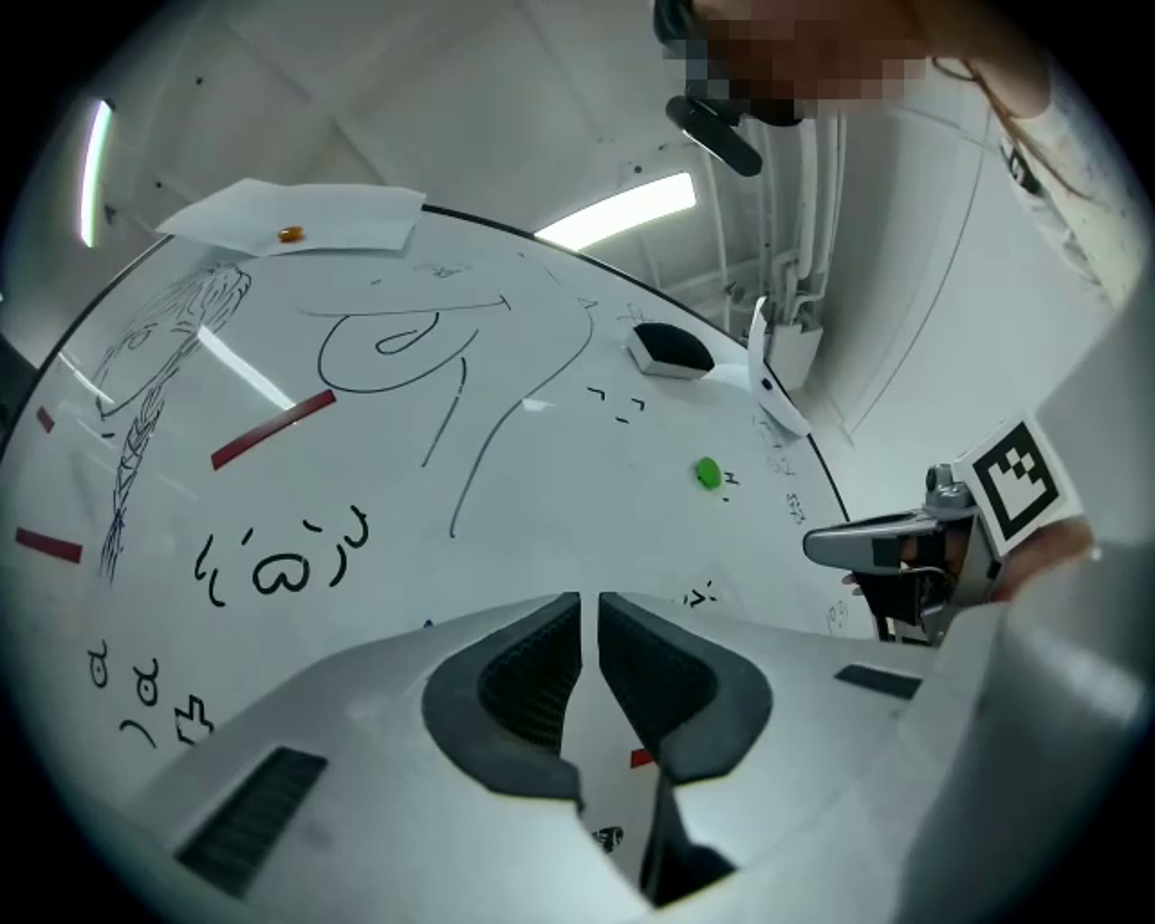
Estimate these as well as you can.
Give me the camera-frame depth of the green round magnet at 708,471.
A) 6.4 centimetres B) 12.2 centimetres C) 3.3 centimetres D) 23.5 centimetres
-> D
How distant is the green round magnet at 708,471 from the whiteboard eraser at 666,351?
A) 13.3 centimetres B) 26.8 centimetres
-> A
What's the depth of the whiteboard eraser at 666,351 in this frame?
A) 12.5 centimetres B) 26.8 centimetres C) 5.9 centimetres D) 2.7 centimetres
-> B
